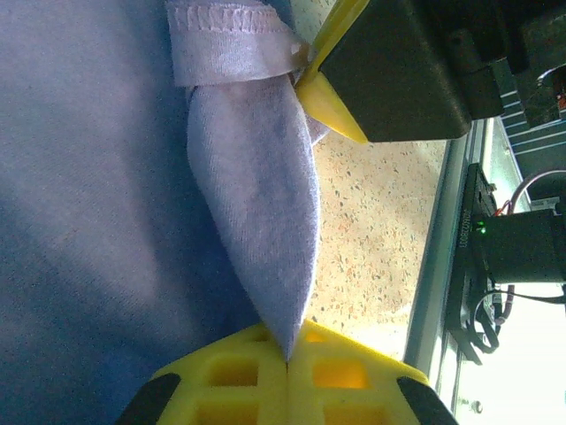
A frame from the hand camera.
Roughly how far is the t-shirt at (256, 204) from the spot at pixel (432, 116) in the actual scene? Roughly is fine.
71 millimeters.

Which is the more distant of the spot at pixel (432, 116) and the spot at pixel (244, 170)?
The spot at pixel (432, 116).

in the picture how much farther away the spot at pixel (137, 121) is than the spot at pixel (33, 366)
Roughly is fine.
28 millimeters.

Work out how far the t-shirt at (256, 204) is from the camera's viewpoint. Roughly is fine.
88 millimeters.

